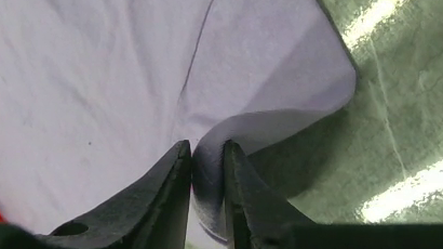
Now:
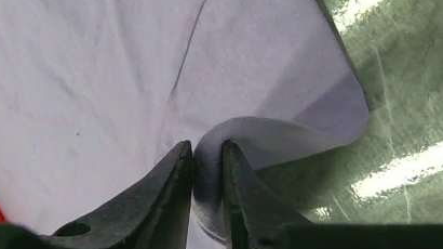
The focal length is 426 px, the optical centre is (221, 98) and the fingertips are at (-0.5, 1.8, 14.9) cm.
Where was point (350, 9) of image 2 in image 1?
[344, 0]
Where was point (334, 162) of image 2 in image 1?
[335, 147]
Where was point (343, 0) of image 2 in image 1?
out of view
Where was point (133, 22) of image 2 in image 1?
[145, 28]
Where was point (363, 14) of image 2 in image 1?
[356, 4]
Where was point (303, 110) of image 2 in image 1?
[303, 97]
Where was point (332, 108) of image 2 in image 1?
[329, 92]
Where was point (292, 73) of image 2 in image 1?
[293, 63]
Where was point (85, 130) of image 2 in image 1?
[97, 138]
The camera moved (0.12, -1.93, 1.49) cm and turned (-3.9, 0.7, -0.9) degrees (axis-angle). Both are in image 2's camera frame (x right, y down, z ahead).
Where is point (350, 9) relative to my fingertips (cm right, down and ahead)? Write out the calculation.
In image 1: (344, 0)
Lens distortion: small
Without the rotation = (344, 0) rotated by (3.9, -0.7, 0.9) degrees = (342, -29)
Shift in y = -29 - 9 = -38 px
Pixels from centre = -29 - 98 = -127 px
Depth = (focal length * move down - pixels from centre * move ahead) / shift = (426 * (-1.93) - (-127) * 1.49) / (-38) = (-822.18 - (-189.23)) / (-38) = -632.95 / (-38) = 16.7 cm
Right of the camera = (x - centre x) * depth / focal length = (350 - 221) * 16.7 / 426 = 5.1 cm
Down from the camera = (y - centre y) * depth / focal length = (9 - 98) * 16.7 / 426 = -3.5 cm
Offset = (right, down, depth) - fingertips = (5.1, -3.5, 16.7) - (-0.5, 1.8, 14.9) = (5.6, -5.3, 1.8) cm
Between the fingers? no
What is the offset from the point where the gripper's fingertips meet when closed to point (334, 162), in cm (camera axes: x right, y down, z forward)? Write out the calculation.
In image 1: (335, 147)
Lens distortion: small
Without the rotation = (335, 147) rotated by (3.9, -0.7, 0.9) degrees = (328, 119)
Shift in y = 119 - 162 = -43 px
Pixels from centre = 119 - 98 = 21 px
Depth = (focal length * move down - pixels from centre * move ahead) / shift = (426 * (-1.93) - 21 * 1.49) / (-43) = (-822.18 - 31.29) / (-43) = -853.47 / (-43) = 19.8 cm
Right of the camera = (x - centre x) * depth / focal length = (334 - 221) * 19.8 / 426 = 5.3 cm
Down from the camera = (y - centre y) * depth / focal length = (162 - 98) * 19.8 / 426 = 3.0 cm
Offset = (right, down, depth) - fingertips = (5.3, 3.0, 19.8) - (-0.5, 1.8, 14.9) = (5.8, 1.2, 4.9) cm
Between the fingers? no
